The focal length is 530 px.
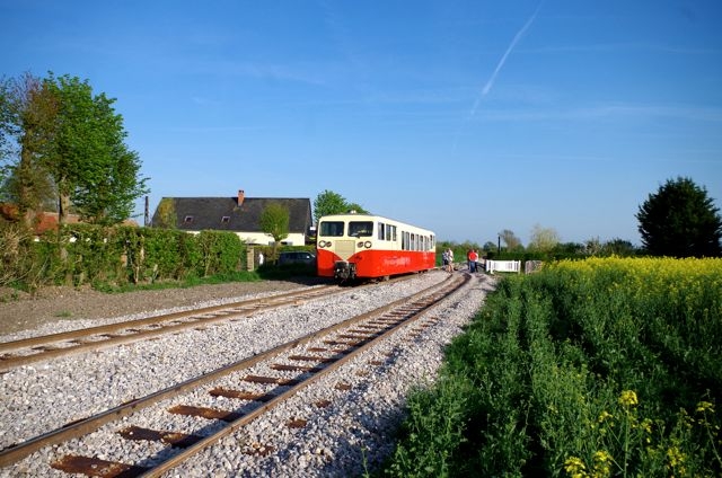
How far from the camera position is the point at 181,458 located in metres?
4.11

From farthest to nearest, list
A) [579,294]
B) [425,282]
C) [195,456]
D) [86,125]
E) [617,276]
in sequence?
[86,125] → [425,282] → [617,276] → [579,294] → [195,456]

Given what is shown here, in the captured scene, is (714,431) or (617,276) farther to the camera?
(617,276)

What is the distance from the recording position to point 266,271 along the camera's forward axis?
28688 mm

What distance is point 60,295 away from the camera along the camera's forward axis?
597 inches

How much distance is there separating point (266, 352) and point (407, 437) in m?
3.55

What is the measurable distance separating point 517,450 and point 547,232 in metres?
57.5

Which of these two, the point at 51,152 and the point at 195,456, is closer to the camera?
the point at 195,456

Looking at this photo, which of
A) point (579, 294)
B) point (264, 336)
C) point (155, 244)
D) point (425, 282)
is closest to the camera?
point (264, 336)

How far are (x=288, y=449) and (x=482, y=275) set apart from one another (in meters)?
31.1

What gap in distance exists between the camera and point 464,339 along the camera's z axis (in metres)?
9.53

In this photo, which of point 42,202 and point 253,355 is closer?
point 253,355

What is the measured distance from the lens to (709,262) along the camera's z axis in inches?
638

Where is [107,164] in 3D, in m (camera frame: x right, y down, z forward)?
(-15.24, -4.51, 31.80)

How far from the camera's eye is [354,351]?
8.14 metres

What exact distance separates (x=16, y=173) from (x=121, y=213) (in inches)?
358

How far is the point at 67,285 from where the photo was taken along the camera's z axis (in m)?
16.3

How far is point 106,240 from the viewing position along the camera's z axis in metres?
17.9

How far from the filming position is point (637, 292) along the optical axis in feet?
37.6

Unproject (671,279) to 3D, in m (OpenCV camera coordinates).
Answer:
(7.46, 0.96, 12.69)

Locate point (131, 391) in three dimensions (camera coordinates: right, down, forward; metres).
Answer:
(-2.60, 1.73, 5.98)

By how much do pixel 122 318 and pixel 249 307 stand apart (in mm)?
3139

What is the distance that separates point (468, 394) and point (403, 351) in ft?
9.28
